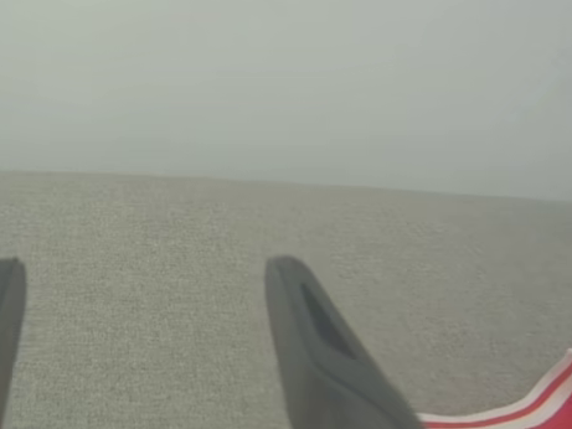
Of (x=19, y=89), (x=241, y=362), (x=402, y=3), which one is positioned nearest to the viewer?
(x=241, y=362)

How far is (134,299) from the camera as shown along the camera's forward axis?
330 mm

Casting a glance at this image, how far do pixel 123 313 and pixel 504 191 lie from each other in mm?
598

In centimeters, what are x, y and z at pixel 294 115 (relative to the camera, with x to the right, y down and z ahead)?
(0.7, -10.6, 67.2)

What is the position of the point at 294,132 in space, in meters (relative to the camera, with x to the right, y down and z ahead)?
(0.007, -0.090, 0.681)

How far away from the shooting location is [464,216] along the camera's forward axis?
516 millimetres

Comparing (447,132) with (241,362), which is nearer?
(241,362)

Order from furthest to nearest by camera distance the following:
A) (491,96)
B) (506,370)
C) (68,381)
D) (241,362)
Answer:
(491,96), (506,370), (241,362), (68,381)

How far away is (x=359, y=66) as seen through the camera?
2.181 ft

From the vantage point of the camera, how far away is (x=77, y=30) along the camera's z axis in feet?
1.847

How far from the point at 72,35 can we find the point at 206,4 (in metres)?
0.132

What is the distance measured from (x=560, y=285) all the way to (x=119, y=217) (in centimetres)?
29.8

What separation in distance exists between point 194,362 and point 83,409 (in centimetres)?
6.1

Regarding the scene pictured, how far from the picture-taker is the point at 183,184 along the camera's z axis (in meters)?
0.484

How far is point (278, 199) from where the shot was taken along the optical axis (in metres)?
0.485

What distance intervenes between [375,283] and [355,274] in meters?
0.014

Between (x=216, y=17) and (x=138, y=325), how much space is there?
37.8cm

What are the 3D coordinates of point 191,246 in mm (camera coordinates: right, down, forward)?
(-61, 20, 393)

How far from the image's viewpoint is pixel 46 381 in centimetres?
26.7

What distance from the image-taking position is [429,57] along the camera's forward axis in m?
0.682

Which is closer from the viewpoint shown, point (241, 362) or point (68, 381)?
point (68, 381)

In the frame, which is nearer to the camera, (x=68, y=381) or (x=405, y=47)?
(x=68, y=381)

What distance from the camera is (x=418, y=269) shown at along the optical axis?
422 mm
